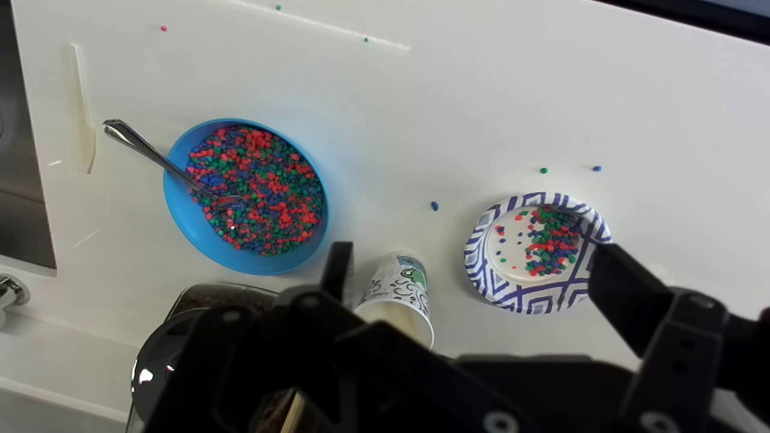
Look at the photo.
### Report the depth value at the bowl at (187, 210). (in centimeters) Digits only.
48.4

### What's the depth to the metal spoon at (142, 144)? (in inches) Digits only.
16.6

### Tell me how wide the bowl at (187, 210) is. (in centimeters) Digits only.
17.8

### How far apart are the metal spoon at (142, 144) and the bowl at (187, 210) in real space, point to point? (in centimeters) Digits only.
8.9

